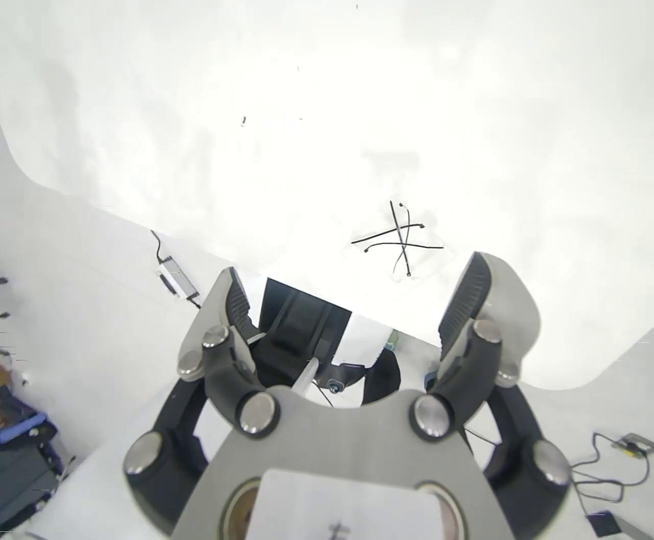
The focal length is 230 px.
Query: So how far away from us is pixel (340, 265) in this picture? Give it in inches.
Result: ~12.6 inches
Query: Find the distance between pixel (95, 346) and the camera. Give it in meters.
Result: ~2.002 meters
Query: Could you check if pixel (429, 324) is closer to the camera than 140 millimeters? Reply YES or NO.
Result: NO
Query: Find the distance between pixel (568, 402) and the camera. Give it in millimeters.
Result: ~1038 millimeters
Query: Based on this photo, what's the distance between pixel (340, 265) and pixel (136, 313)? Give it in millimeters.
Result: ~2083 millimeters
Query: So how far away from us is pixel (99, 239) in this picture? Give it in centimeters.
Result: ~147.1 centimeters
